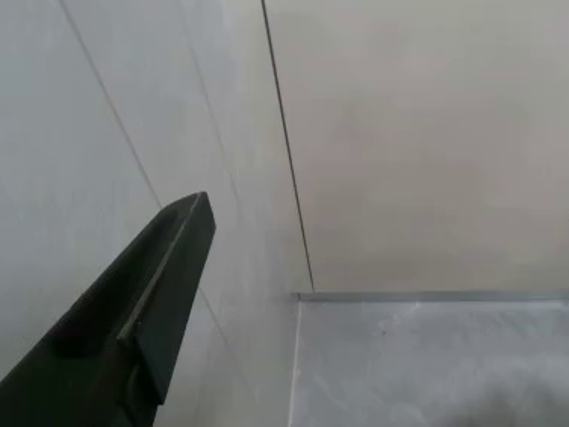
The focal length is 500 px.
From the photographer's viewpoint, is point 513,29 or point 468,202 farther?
point 468,202

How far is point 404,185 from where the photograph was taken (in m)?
0.539

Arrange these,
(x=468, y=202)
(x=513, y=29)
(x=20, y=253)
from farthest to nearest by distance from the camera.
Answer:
1. (x=468, y=202)
2. (x=513, y=29)
3. (x=20, y=253)

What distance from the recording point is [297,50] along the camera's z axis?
42.5cm

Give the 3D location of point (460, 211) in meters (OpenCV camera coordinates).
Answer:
(0.207, -0.003, 0.561)

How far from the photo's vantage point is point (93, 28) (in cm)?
21.9

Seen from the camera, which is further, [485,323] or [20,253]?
[485,323]

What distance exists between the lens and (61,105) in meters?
0.197

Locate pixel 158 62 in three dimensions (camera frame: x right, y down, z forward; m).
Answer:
(-0.066, -0.080, 0.282)

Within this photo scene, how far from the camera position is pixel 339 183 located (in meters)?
0.545

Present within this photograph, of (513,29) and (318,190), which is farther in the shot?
(318,190)

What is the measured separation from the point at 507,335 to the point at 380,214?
1.048 feet

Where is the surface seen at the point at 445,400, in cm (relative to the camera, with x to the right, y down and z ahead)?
(22.9, 26.6, 67.6)

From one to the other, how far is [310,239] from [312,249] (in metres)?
0.019

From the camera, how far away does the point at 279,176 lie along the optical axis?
547mm

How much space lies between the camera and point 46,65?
0.620 feet

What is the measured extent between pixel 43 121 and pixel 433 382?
0.651 meters

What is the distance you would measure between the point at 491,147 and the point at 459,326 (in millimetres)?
351

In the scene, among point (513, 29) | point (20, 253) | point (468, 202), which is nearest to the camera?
point (20, 253)

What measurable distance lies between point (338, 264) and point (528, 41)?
1.196 ft

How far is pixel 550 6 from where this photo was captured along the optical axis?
36.9 cm

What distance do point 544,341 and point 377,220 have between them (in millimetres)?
350

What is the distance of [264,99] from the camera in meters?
0.474
